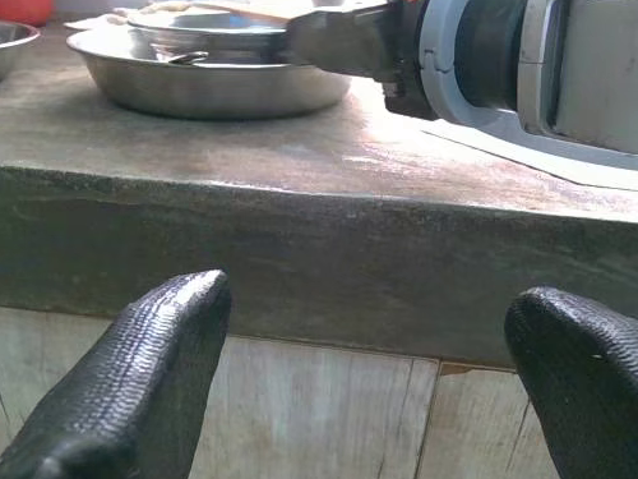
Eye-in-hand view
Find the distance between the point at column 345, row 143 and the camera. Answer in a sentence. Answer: In this image, the depth of the point at column 345, row 143 is roughly 26.9 centimetres.
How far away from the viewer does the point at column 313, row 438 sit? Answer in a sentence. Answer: The estimated depth of the point at column 313, row 438 from the camera is 30.4 centimetres.
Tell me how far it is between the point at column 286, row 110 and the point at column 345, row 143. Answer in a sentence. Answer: The distance separating the point at column 286, row 110 and the point at column 345, row 143 is roughly 5.2 centimetres.
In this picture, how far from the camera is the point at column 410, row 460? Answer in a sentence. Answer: The estimated depth of the point at column 410, row 460 from the camera is 30.3 centimetres.
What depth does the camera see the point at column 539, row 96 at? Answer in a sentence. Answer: The estimated depth of the point at column 539, row 96 from the camera is 16.5 centimetres.
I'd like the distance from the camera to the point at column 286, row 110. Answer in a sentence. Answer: The point at column 286, row 110 is at a depth of 30.1 centimetres.
